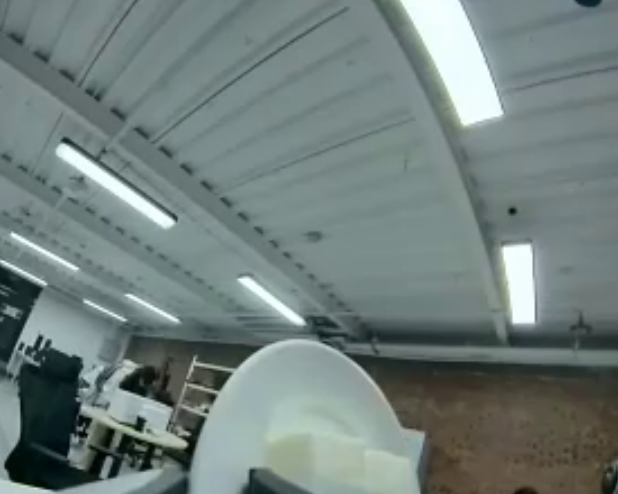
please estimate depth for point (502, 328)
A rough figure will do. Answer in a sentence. In camera coordinates, point (502, 328) has a depth of 3.2 metres.
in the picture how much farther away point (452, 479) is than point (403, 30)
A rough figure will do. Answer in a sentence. Point (452, 479) sits deeper in the scene than point (403, 30), by 1.6 metres.
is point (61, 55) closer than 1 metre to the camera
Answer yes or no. No
